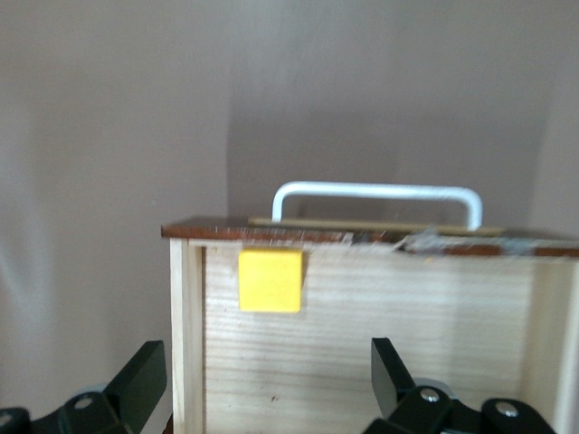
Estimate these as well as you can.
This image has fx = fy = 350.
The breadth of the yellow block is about 0.050 metres.
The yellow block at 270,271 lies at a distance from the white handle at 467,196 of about 0.168 metres.
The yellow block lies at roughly 0.277 metres from the camera.
